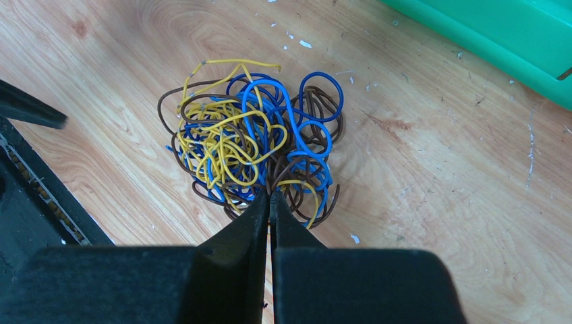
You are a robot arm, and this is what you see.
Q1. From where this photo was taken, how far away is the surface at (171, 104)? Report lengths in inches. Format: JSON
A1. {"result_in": 8.5}

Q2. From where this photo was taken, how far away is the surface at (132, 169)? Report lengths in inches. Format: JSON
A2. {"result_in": 9.0}

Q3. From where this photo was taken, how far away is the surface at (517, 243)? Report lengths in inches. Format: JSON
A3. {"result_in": 6.0}

